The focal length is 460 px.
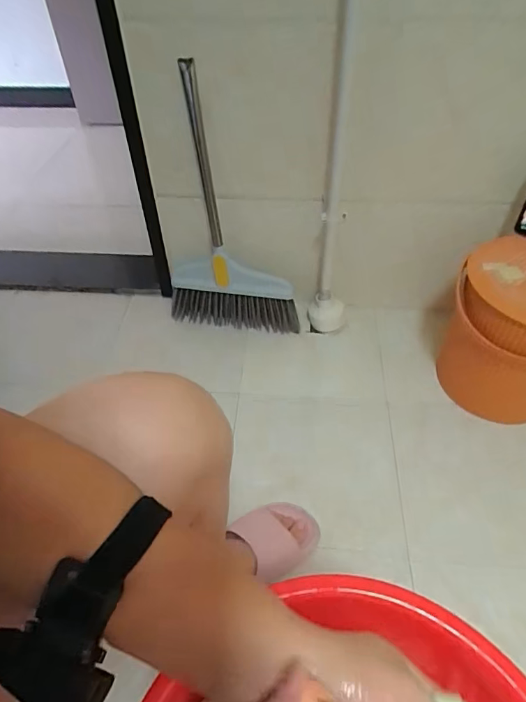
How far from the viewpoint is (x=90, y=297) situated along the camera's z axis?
1155mm

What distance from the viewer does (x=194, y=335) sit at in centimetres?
108.8

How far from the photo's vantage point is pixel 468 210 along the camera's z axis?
0.930 metres

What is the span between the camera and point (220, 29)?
776mm

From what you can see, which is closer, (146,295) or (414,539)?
(414,539)

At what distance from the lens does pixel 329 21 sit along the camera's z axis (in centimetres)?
90.2

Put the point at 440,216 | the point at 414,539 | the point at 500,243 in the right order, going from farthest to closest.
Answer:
1. the point at 440,216
2. the point at 500,243
3. the point at 414,539

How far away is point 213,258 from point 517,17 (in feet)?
2.131

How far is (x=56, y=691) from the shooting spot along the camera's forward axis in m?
0.243

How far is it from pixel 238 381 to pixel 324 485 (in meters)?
0.309

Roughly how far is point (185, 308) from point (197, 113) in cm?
41.9

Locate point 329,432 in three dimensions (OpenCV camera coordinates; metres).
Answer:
(0.130, 0.160, 0.904)

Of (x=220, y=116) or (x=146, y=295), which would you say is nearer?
(x=220, y=116)

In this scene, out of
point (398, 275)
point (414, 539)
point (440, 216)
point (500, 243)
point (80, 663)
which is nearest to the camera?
point (80, 663)

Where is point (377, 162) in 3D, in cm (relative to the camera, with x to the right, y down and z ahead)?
(21.2, -34.9, 86.0)

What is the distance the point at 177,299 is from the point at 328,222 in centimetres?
38.2

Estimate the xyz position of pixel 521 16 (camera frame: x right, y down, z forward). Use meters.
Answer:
(0.399, -0.516, 0.716)

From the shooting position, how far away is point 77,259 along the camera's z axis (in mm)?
1269

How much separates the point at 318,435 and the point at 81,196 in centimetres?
135.3

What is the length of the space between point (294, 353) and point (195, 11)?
0.653m

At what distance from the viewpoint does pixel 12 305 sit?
1144 millimetres

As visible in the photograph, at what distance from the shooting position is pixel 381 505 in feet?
2.553

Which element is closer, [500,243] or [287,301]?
[500,243]
